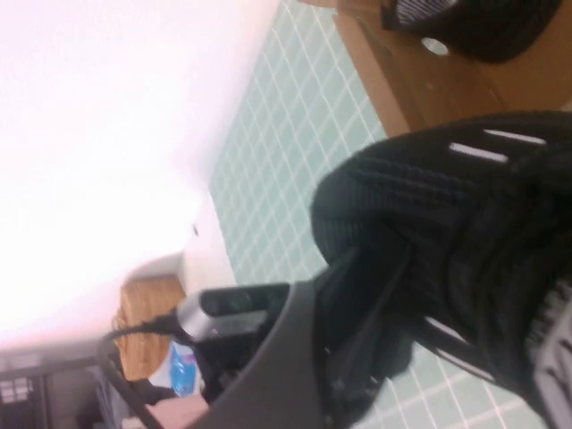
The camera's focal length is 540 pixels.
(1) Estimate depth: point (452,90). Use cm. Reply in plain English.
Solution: Seen from the camera, point (452,90) lies at a depth of 44.4 cm.
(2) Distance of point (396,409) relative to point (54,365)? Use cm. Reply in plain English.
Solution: The 3D distance between point (54,365) and point (396,409) comes to 121.5 cm.
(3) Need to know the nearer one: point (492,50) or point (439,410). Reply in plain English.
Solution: Of point (492,50) and point (439,410), nearest the camera position is point (492,50).
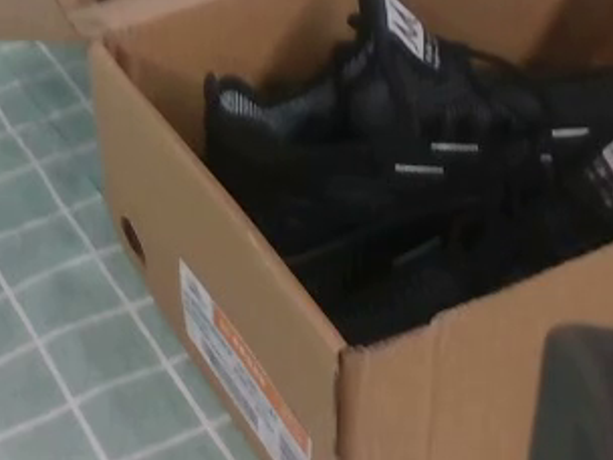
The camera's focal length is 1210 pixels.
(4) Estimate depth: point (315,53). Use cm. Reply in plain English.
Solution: Seen from the camera, point (315,53) lies at a depth of 59.0 cm.
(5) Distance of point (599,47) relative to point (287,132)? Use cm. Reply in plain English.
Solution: The 3D distance between point (287,132) and point (599,47) comes to 23.0 cm.
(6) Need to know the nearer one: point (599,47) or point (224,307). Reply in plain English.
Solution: Of point (599,47) and point (224,307), nearest the camera position is point (224,307).
